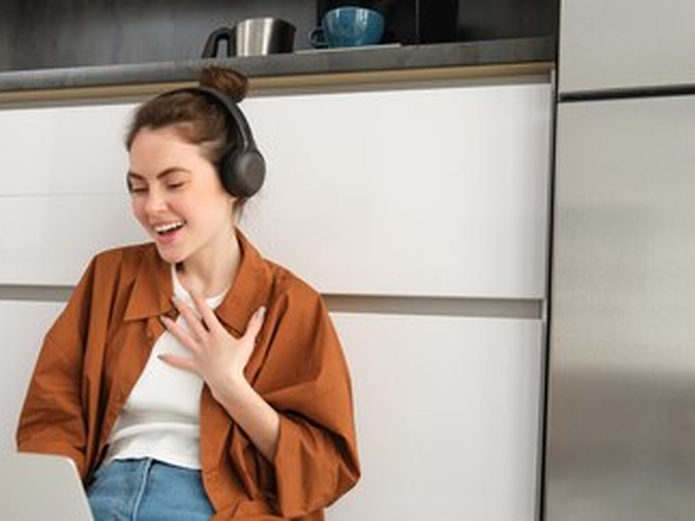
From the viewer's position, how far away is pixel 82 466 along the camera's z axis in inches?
46.8

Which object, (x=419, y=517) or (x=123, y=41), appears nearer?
(x=419, y=517)

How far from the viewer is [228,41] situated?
1807mm

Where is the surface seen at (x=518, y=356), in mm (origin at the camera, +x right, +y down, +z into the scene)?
(215, 122, 1311)

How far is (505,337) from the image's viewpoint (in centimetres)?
132

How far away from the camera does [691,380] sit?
120 centimetres

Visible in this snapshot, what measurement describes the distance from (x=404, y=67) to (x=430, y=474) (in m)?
0.53

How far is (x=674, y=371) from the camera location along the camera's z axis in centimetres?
121

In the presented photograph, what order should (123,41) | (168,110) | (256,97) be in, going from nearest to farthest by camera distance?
(168,110) < (256,97) < (123,41)

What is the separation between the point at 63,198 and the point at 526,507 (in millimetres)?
783

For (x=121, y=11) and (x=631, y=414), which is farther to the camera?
(x=121, y=11)

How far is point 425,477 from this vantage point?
52.7 inches

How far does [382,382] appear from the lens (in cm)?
136

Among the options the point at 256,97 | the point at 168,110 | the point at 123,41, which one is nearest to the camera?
the point at 168,110

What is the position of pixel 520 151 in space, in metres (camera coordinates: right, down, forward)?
(0.22, -0.14, 1.31)

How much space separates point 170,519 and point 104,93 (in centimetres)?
68

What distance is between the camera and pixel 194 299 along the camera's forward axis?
1.20 m

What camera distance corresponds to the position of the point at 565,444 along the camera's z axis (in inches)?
48.8

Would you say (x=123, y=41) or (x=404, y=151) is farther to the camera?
(x=123, y=41)

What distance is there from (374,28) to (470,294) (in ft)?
1.83

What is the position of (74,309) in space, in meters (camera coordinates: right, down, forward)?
(-0.34, 0.06, 1.26)

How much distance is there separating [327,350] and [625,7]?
536 mm

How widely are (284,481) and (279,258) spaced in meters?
0.39
